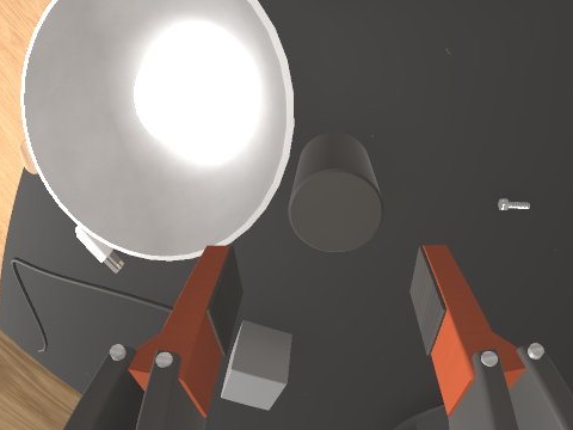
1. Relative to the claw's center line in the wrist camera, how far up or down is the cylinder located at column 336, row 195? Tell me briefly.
Jog 1.5 centimeters up.
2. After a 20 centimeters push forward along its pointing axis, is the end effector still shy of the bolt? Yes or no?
no
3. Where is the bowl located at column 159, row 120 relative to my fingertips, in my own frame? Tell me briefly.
Travel 10.4 centimeters left, 4.0 centimeters up and 9.1 centimeters forward.
